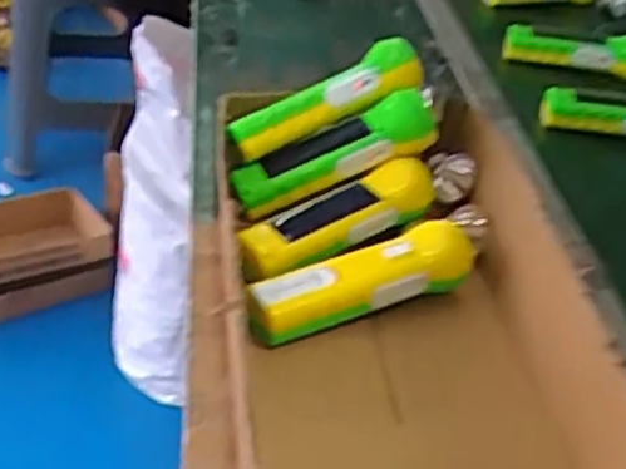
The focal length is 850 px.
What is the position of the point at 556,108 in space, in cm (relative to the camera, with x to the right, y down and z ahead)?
(25.2, -13.0, 88.7)

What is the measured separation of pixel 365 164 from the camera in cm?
66.9

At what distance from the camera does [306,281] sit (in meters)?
0.579

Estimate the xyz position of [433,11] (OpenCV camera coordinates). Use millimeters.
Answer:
(149, -276, 1057)

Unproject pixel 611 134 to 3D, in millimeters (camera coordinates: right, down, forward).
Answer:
(316, -106, 908)

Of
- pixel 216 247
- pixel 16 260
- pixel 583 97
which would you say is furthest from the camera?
pixel 16 260

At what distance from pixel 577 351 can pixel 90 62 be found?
1691 millimetres

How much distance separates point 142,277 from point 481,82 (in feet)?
2.075

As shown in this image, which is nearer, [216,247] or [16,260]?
[216,247]

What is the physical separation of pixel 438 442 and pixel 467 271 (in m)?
0.156

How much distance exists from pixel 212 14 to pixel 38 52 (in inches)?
32.10

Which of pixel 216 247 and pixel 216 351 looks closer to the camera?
pixel 216 351

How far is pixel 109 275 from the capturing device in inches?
58.75

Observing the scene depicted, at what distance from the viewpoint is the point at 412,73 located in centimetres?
67.8

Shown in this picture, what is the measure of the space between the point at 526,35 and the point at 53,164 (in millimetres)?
1046

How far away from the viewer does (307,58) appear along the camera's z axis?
0.977 meters

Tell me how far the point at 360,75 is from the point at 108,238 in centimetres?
94.2

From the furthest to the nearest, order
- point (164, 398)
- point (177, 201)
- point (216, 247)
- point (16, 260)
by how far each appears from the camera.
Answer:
point (16, 260) > point (164, 398) > point (177, 201) > point (216, 247)

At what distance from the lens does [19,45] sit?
1.717 meters

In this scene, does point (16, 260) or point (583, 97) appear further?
point (16, 260)

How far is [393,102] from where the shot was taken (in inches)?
26.98

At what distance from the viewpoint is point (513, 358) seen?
55.6 cm

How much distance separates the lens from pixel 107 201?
1.561 meters
